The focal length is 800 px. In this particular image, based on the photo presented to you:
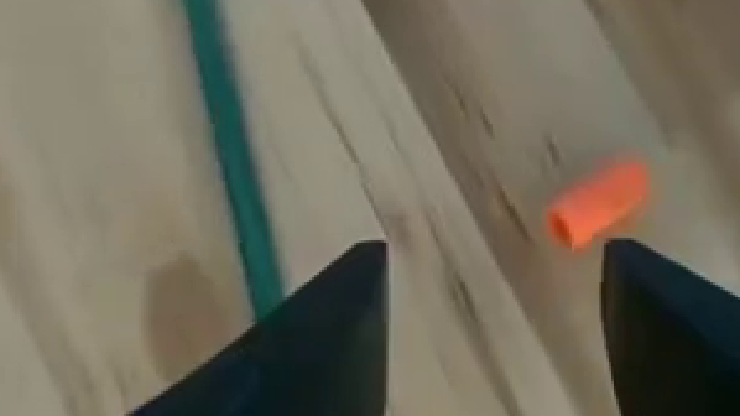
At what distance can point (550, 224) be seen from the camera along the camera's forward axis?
0.170 m

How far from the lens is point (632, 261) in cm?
9.6

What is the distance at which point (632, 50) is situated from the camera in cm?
17.1

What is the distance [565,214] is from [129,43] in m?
0.105

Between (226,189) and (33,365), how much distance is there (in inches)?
2.20

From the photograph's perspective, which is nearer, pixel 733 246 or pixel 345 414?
pixel 345 414

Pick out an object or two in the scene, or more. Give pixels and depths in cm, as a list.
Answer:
- green pencil (211, 60): 18.1 cm
- orange eraser (597, 204): 16.8 cm

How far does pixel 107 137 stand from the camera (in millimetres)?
183

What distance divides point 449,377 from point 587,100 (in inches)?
2.61

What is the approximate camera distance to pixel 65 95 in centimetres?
18.5

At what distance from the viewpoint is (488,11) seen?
0.175m

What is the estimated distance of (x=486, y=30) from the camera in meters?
0.175

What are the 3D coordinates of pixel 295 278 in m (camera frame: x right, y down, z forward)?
(-0.016, 0.015, 0.176)

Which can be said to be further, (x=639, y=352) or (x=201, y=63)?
(x=201, y=63)

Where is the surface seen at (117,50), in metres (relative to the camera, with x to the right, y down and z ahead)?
(-0.057, -0.036, 0.184)

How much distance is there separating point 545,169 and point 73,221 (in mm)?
104

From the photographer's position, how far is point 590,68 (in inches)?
6.75
